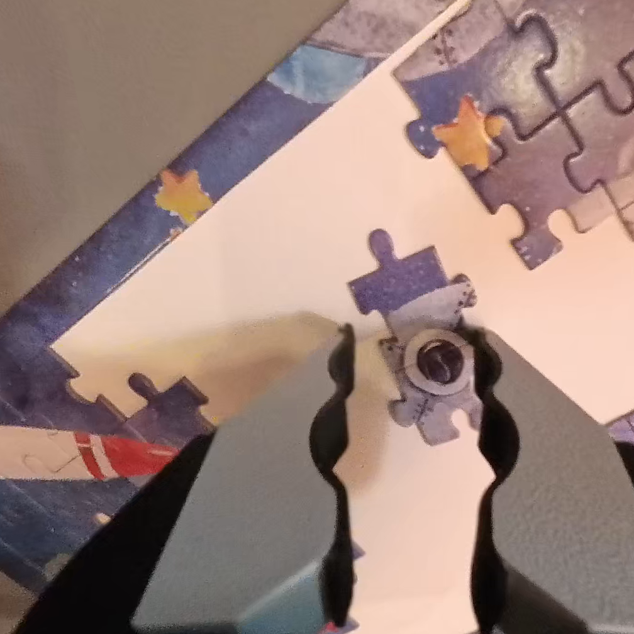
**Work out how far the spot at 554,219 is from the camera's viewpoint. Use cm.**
~13.5 centimeters

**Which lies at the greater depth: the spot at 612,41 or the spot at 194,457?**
The spot at 612,41

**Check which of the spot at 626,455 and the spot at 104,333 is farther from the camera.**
The spot at 104,333

